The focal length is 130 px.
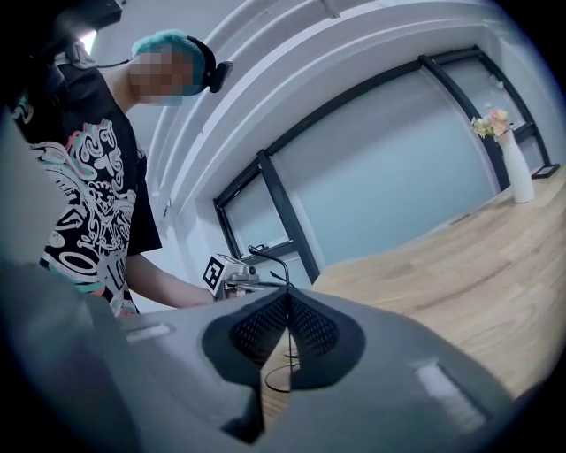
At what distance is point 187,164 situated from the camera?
3.835ft

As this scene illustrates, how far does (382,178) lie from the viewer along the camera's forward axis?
0.785 metres

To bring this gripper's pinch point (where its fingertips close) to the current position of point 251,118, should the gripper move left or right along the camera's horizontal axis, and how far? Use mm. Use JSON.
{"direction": "left", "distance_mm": 249}

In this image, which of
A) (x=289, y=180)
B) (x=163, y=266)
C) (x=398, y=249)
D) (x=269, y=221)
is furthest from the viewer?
(x=163, y=266)

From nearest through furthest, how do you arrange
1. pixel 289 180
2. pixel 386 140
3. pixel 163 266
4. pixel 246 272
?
pixel 246 272, pixel 386 140, pixel 289 180, pixel 163 266

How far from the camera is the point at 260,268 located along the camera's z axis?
1464 mm

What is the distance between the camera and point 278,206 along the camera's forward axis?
1133 mm

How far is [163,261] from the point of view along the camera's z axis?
1.511 meters

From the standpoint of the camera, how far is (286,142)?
1.106m

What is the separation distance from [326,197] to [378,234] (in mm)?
481

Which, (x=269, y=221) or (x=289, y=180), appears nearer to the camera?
(x=289, y=180)

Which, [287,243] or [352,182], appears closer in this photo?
[352,182]

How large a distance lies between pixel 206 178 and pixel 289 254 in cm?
114.9

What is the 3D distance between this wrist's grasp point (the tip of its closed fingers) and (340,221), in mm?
981

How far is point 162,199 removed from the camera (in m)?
1.325

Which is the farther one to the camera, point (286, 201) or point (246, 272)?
point (286, 201)

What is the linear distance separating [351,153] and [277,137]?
651 millimetres

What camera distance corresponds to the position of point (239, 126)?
0.964 metres

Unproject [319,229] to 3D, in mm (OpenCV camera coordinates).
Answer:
(287, 55, 1080)

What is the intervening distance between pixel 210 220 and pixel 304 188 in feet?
3.966

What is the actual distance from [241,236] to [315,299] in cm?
159.8

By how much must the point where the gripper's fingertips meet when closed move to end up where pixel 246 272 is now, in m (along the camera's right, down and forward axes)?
(-0.075, 0.053, 0.160)

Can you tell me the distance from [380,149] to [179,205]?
96.31 inches

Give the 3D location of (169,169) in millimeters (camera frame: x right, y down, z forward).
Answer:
(-1136, -526, 1017)

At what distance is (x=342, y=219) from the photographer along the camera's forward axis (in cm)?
97.4

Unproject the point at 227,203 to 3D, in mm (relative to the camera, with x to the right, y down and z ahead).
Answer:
(-734, -243, 1624)

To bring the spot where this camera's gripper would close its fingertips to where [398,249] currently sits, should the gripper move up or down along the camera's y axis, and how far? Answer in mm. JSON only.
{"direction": "down", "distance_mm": 60}
